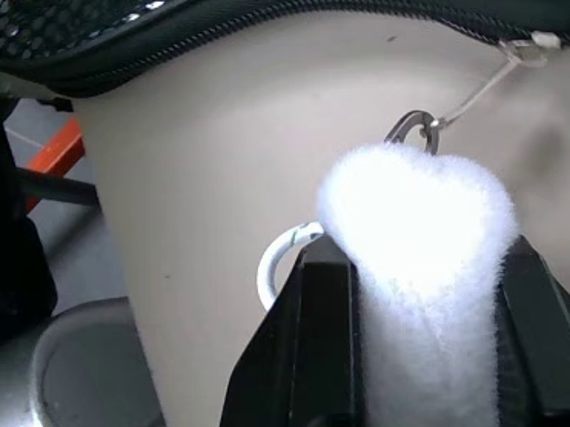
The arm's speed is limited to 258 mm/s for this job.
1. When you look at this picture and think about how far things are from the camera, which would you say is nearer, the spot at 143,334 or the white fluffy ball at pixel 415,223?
The white fluffy ball at pixel 415,223.
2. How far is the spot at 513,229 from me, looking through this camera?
7.8 centimeters.
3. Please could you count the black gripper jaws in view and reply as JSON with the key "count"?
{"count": 2}
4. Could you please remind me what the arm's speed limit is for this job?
The arm's speed limit for this job is 258 mm/s.
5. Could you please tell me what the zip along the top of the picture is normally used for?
A zip is normally used to open and close something such as a bag.
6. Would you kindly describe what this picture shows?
A black gripper is at a soft, fluffy white object with a metal clip and a cord near it, above a beige surface with a dark zipped mesh item at the top.
